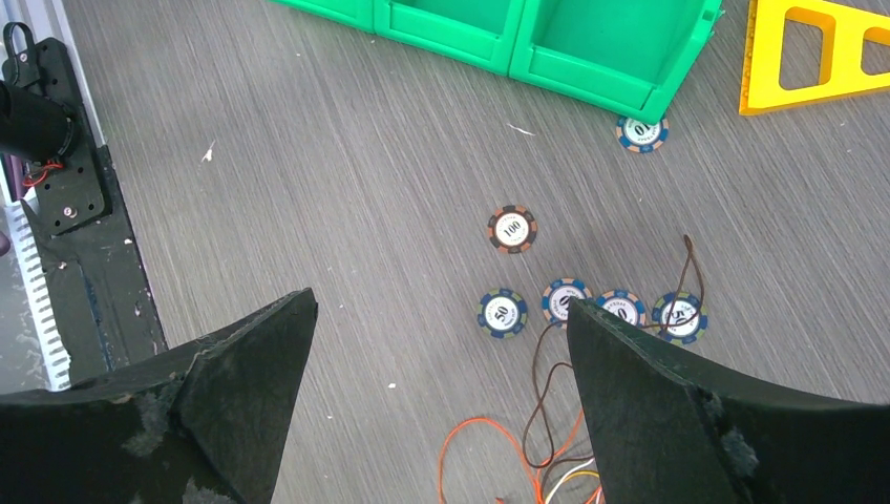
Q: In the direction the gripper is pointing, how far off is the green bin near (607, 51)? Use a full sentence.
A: For the fingertips to be even with the green bin near (607, 51), the arm must advance 28 cm.
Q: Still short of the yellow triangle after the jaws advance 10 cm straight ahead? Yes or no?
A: Yes
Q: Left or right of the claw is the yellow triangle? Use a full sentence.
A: The yellow triangle is positioned to the gripper's right.
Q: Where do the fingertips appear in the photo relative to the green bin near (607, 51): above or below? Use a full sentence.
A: The fingertips appear below the green bin near (607, 51) in the photo.
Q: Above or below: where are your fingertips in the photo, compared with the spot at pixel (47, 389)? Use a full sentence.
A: The fingertips appear above the spot at pixel (47, 389) in the photo.
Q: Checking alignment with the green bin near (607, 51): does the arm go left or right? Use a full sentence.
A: To center on the green bin near (607, 51), the arm must translate right.
